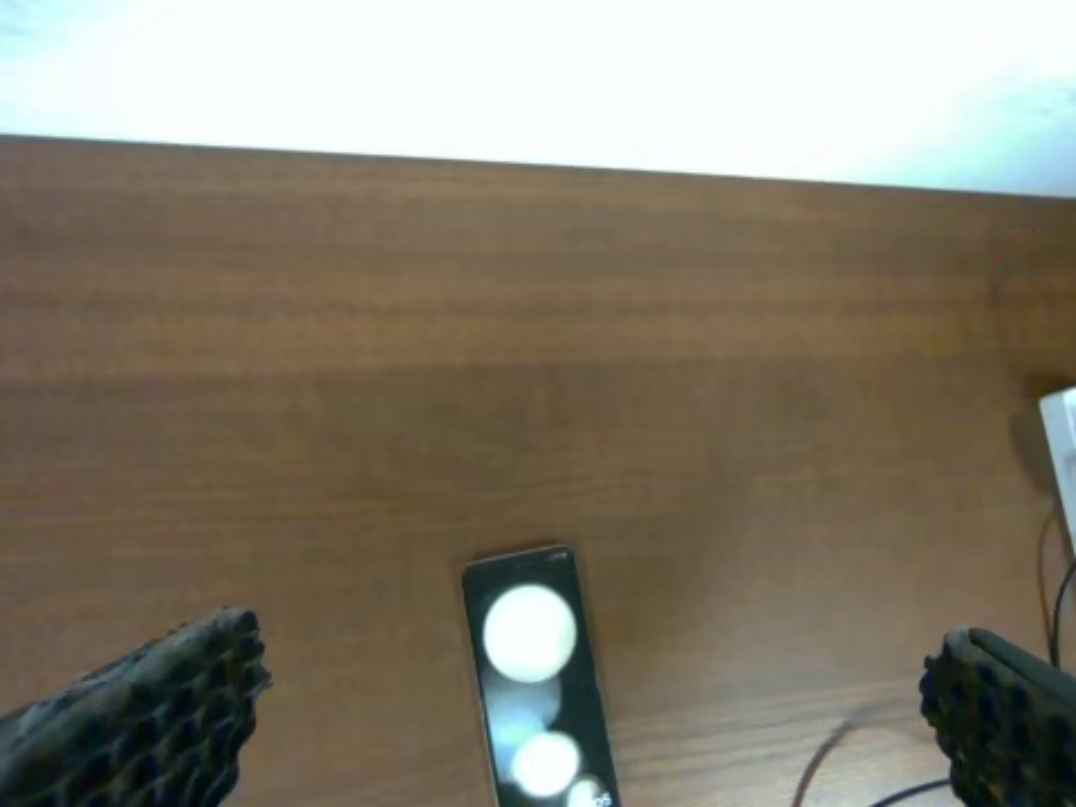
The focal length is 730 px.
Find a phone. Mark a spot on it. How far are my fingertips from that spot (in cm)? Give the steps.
Where the fingertips would meet: pixel (604, 663), depth ≈ 9.5 cm
Phone: pixel (548, 738), depth ≈ 42.3 cm
Ahead = object depth - fingertip depth = 42.3 - 9.5 = 32.8 cm
Right of the fingertips ≈ -3.6 cm
Down from the fingertips ≈ 16.1 cm
Straight-line distance = sqrt(ahead^2 + right^2 + down^2) = sqrt(32.8^2 + (-3.6)^2 + 16.1^2) = 36.7 cm
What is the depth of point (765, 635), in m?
0.487
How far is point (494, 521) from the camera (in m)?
0.450
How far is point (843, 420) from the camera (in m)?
0.549
